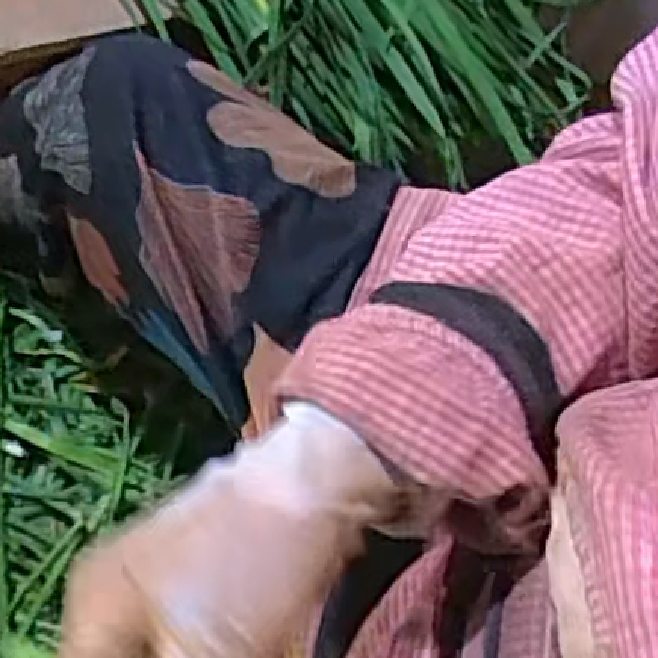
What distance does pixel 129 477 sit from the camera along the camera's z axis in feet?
2.347

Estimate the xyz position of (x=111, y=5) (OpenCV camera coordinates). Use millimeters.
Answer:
(-138, -206, 606)

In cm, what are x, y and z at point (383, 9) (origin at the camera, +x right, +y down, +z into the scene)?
(3.4, -19.7, 60.7)

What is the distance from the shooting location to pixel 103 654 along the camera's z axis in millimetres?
296

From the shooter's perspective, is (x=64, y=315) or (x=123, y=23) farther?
(x=64, y=315)

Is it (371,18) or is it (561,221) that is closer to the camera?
(561,221)

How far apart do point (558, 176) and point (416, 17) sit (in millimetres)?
278

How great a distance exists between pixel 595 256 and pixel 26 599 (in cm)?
50.2

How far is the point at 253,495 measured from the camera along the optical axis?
0.976ft

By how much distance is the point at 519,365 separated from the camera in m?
0.344

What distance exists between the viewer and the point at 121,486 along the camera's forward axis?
0.712 metres

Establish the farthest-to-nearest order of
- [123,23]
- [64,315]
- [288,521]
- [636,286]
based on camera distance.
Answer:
[64,315] > [123,23] > [636,286] > [288,521]

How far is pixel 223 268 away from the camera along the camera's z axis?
1.566 feet

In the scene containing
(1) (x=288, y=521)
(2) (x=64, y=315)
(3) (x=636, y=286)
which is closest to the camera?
(1) (x=288, y=521)

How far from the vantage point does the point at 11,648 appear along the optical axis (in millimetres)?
690

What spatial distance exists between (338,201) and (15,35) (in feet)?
0.851

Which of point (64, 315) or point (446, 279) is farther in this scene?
point (64, 315)

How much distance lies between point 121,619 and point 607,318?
0.185 m

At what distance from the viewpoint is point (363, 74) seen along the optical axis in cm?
62.0

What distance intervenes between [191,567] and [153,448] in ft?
1.476

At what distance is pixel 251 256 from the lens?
47.2cm

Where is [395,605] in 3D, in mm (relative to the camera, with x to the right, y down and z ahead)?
(26, 113, 438)

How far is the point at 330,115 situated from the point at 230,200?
190 mm
